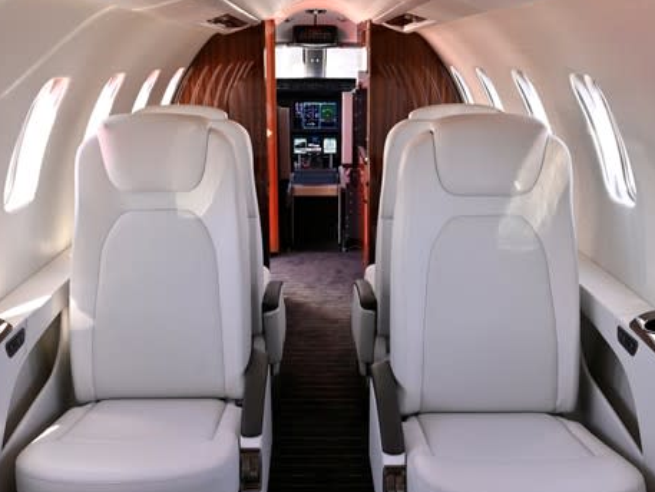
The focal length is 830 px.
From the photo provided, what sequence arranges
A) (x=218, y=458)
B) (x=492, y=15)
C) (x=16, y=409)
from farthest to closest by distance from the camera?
1. (x=492, y=15)
2. (x=16, y=409)
3. (x=218, y=458)

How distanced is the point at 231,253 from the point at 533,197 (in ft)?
3.74

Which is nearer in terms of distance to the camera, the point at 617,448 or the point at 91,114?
the point at 617,448

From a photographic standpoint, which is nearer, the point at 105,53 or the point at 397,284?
the point at 397,284

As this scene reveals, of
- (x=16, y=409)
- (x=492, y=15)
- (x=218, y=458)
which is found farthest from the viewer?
(x=492, y=15)

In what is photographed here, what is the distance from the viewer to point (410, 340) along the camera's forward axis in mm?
3098

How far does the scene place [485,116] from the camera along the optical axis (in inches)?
124

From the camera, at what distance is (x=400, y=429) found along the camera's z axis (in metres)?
2.84

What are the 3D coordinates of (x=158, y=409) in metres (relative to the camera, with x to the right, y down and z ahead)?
(-0.64, 0.62, 3.13)

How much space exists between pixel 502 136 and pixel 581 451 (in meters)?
1.14

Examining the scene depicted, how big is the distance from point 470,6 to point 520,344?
205cm

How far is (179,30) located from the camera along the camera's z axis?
6.26 metres

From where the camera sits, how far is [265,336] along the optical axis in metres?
4.20

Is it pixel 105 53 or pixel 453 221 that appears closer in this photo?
pixel 453 221

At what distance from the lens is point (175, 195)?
124 inches

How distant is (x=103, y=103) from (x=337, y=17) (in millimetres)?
9436

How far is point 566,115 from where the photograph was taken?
490cm

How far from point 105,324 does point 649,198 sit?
2395mm

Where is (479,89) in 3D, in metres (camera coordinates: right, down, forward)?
(1.35, -1.39, 7.46)

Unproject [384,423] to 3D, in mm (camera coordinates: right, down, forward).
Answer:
(197, 611, 2863)

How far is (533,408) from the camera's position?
3.17 metres

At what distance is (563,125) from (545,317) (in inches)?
89.5

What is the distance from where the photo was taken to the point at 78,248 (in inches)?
124
